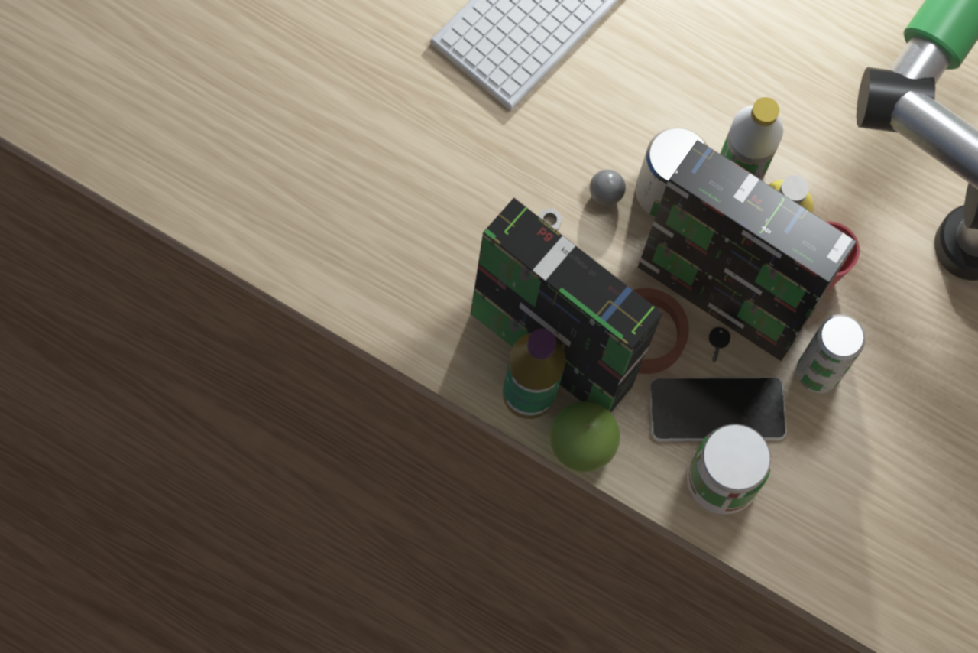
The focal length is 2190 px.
<question>How far away does the can at (830,353) sit from the point where this was shot?
A: 1.39 meters
B: 0.81 meters
C: 2.39 meters</question>
<answer>C</answer>
<question>Which is closer to where the photo was taken from, the box at (562,303) or point (103,635)?
A: the box at (562,303)
B: point (103,635)</question>
<answer>A</answer>
<question>What depth would a depth sensor at the camera report for the phone at (715,407)?
A: 4.46 meters
B: 2.50 meters</question>
<answer>B</answer>
<question>Depth reading at the ball at (607,187)?
A: 4.08 meters
B: 2.54 meters
C: 6.57 meters</question>
<answer>B</answer>
<question>what's the real distance the phone at (715,407) to point (365,337)
A: 0.20 meters
B: 0.41 meters
C: 0.09 meters</question>
<answer>B</answer>
<question>Of point (473,17) and point (635,526), is the latter farther from the camera?
A: No
B: Yes</question>
<answer>B</answer>
